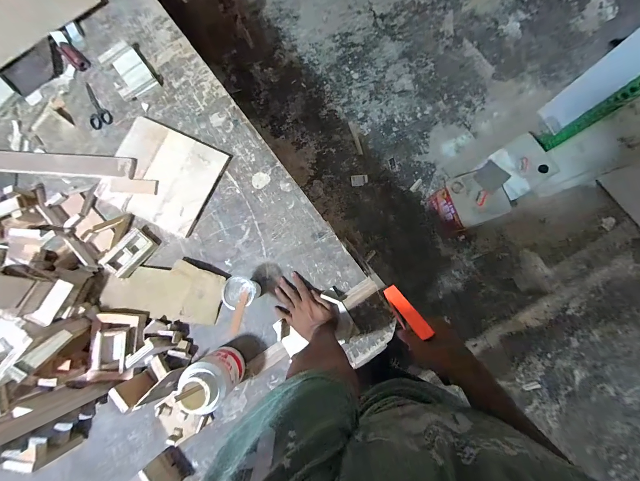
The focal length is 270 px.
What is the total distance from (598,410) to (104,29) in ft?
8.303

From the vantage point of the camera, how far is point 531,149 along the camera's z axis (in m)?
1.367

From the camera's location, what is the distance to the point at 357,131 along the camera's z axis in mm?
1618

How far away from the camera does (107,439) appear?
0.671 metres

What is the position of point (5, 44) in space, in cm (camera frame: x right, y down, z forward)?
(-99.0, -61.7, 86.0)

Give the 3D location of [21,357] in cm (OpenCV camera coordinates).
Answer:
(-58.0, 22.8, 53.0)

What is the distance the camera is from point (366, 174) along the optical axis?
5.150ft

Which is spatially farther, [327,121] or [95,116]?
[327,121]

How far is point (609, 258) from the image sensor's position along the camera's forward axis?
55.68 inches

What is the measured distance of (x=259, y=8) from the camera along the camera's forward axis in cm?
180.8

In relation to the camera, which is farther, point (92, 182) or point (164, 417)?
point (92, 182)

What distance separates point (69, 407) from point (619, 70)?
2.345 m

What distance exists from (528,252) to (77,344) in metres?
1.929

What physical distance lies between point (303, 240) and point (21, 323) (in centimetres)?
64.8

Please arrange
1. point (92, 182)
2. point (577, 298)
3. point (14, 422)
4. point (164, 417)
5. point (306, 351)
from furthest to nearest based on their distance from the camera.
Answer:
point (577, 298)
point (92, 182)
point (164, 417)
point (14, 422)
point (306, 351)

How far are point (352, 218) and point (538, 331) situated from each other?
113.6 centimetres

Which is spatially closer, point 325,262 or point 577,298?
point 325,262

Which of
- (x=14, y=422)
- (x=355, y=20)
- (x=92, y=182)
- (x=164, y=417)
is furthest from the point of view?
(x=355, y=20)

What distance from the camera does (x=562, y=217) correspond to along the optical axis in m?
1.469

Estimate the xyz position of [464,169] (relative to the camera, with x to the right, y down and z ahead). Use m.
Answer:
(0.809, -0.398, 1.531)

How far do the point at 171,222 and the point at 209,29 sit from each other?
1.470 m

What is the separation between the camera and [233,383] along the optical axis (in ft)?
1.844

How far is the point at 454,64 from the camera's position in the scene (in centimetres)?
166.4
